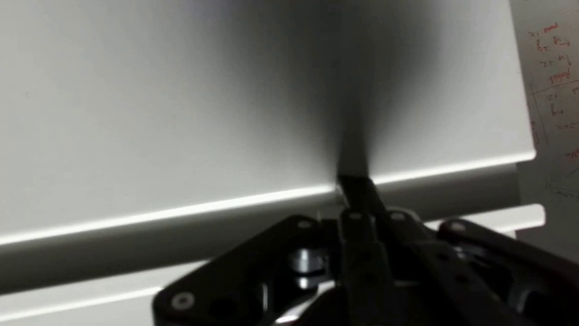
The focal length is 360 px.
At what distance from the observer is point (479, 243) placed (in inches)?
4.48

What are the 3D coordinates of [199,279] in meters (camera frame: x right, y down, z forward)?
(-0.023, 0.030, 0.092)

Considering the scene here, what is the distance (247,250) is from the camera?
0.344 feet

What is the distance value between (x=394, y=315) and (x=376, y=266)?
0.78 inches

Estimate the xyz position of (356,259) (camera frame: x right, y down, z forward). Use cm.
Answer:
(1.8, 2.5, 9.7)

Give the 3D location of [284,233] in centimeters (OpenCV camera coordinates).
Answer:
(-0.2, 2.2, 11.4)

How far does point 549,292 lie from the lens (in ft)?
0.32

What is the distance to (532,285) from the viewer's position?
0.335ft

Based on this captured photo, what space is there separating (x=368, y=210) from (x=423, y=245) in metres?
0.03

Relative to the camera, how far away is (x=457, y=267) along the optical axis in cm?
9.5

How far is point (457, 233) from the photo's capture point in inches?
4.67

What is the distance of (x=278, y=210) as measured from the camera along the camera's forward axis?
0.572 ft

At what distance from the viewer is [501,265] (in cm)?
10.8

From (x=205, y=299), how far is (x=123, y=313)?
0.12 m

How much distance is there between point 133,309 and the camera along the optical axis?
181 mm
